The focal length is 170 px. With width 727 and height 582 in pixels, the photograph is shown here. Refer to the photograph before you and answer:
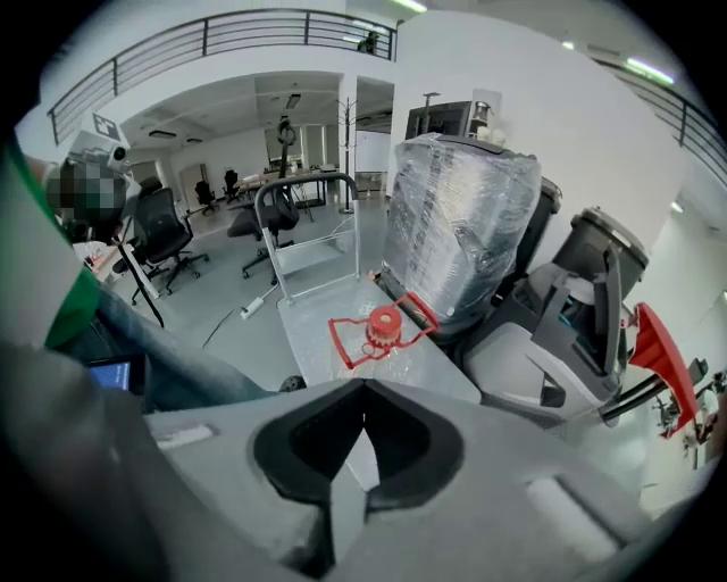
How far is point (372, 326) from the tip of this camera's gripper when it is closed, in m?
0.213

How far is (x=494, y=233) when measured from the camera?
55.0 cm

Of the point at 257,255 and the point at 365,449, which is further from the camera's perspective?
the point at 257,255

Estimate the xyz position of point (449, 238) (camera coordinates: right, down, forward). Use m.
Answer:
(0.361, -0.228, 0.659)

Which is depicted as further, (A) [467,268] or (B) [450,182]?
(A) [467,268]

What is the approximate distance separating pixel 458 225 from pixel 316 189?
3451 mm

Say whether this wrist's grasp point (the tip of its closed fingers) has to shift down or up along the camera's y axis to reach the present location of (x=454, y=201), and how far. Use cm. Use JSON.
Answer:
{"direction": "up", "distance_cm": 40.8}

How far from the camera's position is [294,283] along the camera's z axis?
1.416 meters

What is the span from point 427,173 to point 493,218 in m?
0.326

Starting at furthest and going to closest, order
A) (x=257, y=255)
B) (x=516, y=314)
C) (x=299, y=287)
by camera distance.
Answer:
1. (x=257, y=255)
2. (x=299, y=287)
3. (x=516, y=314)

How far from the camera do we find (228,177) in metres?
4.148

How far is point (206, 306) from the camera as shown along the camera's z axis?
1186 millimetres

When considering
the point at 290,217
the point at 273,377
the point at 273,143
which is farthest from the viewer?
the point at 273,143

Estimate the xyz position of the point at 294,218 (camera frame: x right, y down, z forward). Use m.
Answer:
(-0.551, -0.598, 1.280)

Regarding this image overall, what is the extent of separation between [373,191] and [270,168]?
18.314 feet

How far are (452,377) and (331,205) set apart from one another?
3.266 metres

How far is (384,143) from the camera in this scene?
3.007 meters

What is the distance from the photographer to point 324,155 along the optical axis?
6376mm

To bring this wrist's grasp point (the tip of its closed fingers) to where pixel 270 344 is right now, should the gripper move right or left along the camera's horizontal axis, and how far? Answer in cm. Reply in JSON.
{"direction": "left", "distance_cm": 57.6}

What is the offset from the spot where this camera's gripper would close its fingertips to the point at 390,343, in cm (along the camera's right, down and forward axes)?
(5.9, 4.4, 21.0)

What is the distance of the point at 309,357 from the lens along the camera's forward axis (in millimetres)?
765

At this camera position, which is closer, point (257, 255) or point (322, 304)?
point (322, 304)

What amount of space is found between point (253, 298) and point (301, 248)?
0.790 m

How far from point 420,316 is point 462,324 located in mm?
252

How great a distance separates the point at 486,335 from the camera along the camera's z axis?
622 mm

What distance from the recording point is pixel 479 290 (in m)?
0.739

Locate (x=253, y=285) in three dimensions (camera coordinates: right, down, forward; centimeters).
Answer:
(-97.0, -6.0, 138.5)
